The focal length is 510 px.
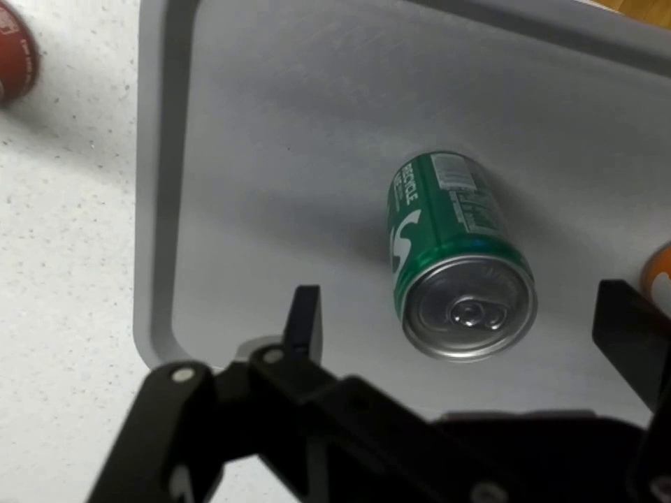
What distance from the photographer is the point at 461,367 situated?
360 millimetres

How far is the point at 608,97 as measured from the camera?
25.1 cm

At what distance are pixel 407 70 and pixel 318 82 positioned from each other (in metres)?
0.045

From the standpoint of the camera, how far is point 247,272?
1.071 feet

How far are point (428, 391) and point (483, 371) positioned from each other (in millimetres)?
44

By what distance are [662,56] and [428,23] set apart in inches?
4.25

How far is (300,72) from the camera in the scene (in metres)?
0.256

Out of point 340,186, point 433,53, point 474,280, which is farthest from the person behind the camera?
point 340,186

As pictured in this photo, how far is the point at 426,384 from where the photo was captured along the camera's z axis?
0.371 m

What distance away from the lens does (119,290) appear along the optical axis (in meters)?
0.345

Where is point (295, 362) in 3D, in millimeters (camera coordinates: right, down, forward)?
(-9, 24, 111)

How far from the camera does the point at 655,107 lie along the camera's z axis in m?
0.252

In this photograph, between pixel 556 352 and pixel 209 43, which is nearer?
pixel 209 43

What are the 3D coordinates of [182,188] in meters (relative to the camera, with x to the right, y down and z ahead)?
(-0.087, -0.036, 0.296)

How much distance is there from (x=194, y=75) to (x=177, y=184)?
6.3cm

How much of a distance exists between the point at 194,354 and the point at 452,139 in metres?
0.233

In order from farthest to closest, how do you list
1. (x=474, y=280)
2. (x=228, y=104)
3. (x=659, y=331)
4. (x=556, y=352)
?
(x=556, y=352), (x=228, y=104), (x=474, y=280), (x=659, y=331)

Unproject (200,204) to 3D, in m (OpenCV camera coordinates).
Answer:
(-0.078, -0.027, 0.302)

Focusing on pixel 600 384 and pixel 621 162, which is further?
pixel 600 384

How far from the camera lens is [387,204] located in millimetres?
274

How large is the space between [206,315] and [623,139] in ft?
0.898

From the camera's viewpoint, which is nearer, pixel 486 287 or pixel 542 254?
pixel 486 287

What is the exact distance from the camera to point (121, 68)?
26.5cm
